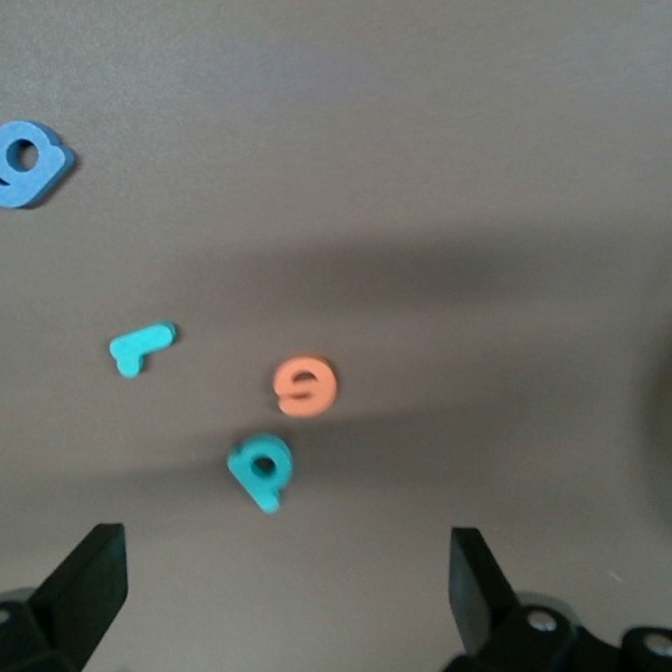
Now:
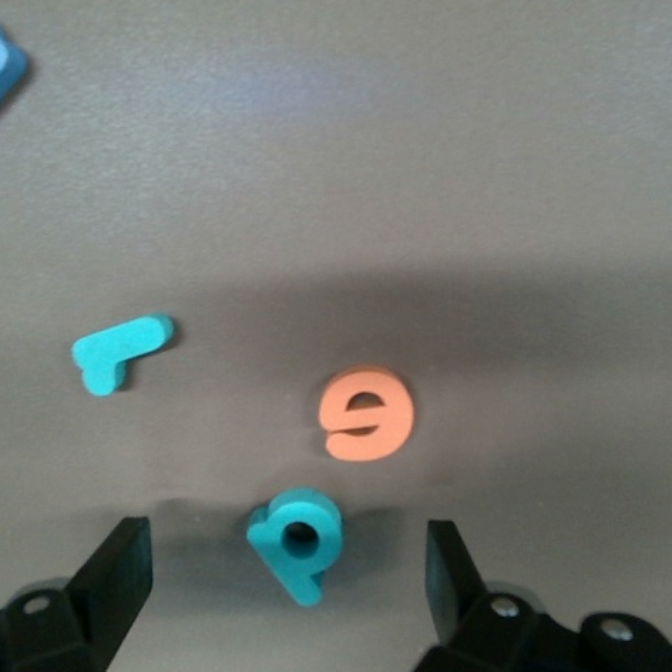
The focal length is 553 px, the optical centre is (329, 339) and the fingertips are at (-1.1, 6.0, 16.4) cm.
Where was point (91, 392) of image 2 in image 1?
[122, 374]
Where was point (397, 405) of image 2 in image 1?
[325, 379]
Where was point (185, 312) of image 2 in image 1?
[184, 319]
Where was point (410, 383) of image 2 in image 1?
[334, 364]
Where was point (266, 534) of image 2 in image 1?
[240, 464]
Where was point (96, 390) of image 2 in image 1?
[125, 373]
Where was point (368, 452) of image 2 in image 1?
[306, 410]
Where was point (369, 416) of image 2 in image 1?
[307, 387]
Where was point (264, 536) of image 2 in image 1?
[238, 466]
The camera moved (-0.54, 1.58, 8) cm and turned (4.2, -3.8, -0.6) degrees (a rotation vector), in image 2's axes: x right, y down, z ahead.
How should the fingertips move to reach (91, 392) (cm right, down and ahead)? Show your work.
Same point in image 1: (122, 374)
Lens distortion: small
Corrected for the turn = (122, 374) rotated by (-4.2, 3.8, 0.6) degrees = (161, 412)
Parallax in x = 161 - 91 = 70 px
Pixels from centre = 161 - 329 = -168 px
Depth = (focal length × move right - pixels from centre × move ahead) / parallax = (553 × (-0.54) - (-168) × 8) / 70 = (-298.62 - (-1344)) / 70 = 1045.38 / 70 = 14.9 cm
Right of the camera = (x - centre x) × depth / focal length = (91 - 329) × 14.9 / 553 = -6.4 cm
Down from the camera = (y - centre y) × depth / focal length = (392 - 339) × 14.9 / 553 = 1.4 cm
From the fingertips = (right, down, depth) - fingertips = (-6.4, 1.4, 14.9) - (-1.1, 6.0, 16.4) = (-5.3, -4.6, -1.5) cm
Between the fingers? no
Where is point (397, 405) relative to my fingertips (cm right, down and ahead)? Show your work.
Same point in image 1: (325, 379)
Lens distortion: small
Corrected for the turn = (325, 379) rotated by (-4.2, 3.8, 0.6) degrees = (361, 420)
Parallax in x = 361 - 397 = -36 px
Pixels from centre = 361 - 329 = 32 px
Depth = (focal length × move right - pixels from centre × move ahead) / parallax = (553 × (-0.54) - 32 × 8) / (-36) = (-298.62 - 256) / (-36) = -554.62 / (-36) = 15.4 cm
Right of the camera = (x - centre x) × depth / focal length = (397 - 329) × 15.4 / 553 = 1.9 cm
Down from the camera = (y - centre y) × depth / focal length = (405 - 339) × 15.4 / 553 = 1.8 cm
From the fingertips = (right, down, depth) - fingertips = (1.9, 1.8, 15.4) - (-1.1, 6.0, 16.4) = (3.0, -4.2, -1.0) cm
Between the fingers? no
